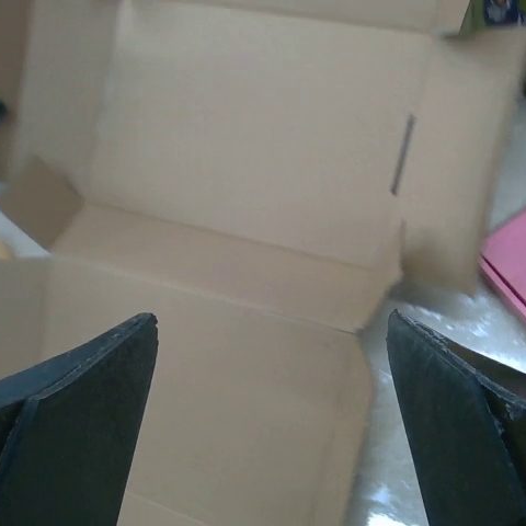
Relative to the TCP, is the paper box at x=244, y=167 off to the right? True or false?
False.
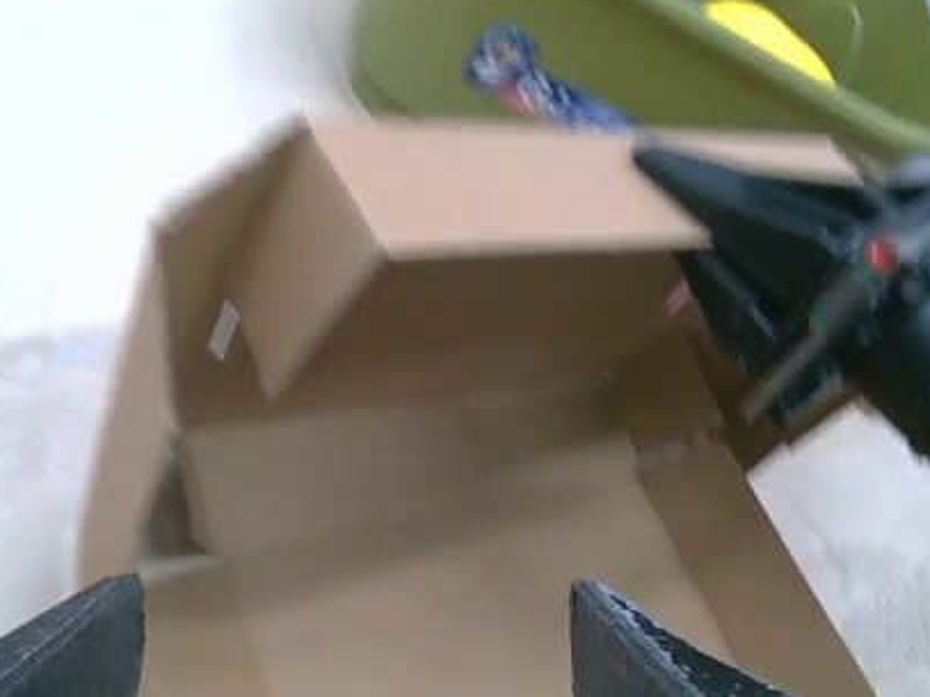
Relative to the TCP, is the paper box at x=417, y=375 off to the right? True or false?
True.
